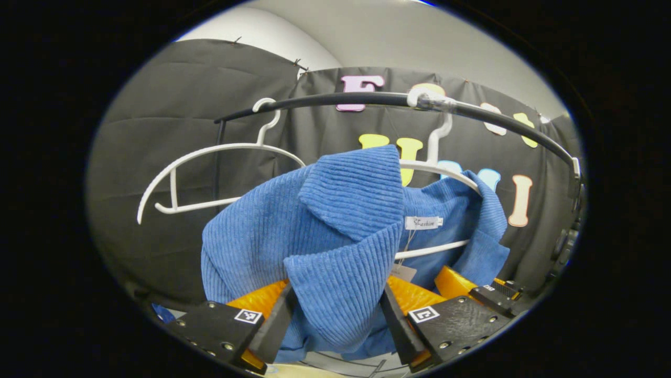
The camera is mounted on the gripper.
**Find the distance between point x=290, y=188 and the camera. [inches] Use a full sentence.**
The distance between the lens and point x=290, y=188 is 4.2 inches.

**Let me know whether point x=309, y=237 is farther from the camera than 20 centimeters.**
Nope.

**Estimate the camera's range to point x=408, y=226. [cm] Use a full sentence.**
From where the picture was taken, point x=408, y=226 is about 16.9 centimeters away.

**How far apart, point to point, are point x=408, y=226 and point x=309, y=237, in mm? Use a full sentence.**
Between point x=408, y=226 and point x=309, y=237, the distance is 116 millimeters.

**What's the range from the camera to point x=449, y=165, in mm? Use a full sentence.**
Along the camera's viewing axis, point x=449, y=165 is 656 millimeters out.

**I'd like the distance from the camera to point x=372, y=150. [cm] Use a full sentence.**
The distance between the lens and point x=372, y=150 is 11.1 centimeters.

